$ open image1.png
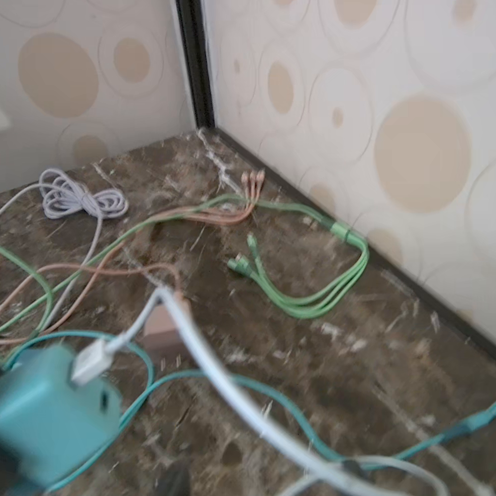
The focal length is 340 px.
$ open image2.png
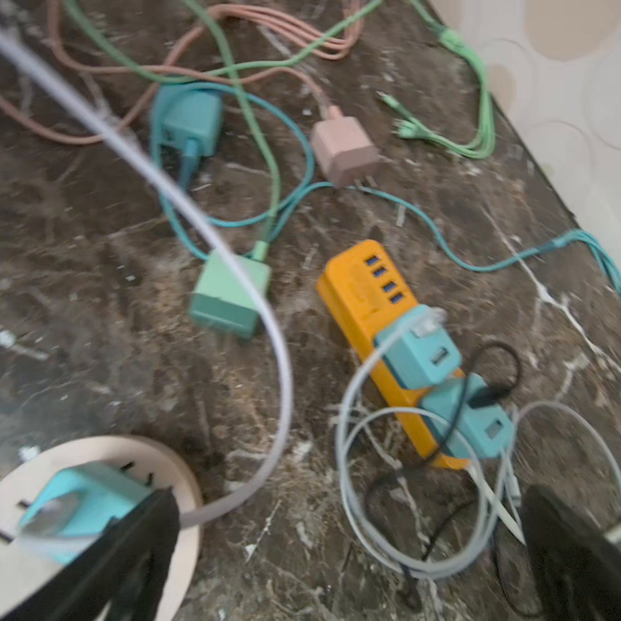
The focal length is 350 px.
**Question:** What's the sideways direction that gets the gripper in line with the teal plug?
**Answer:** right

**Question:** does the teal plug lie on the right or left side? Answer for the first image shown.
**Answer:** left

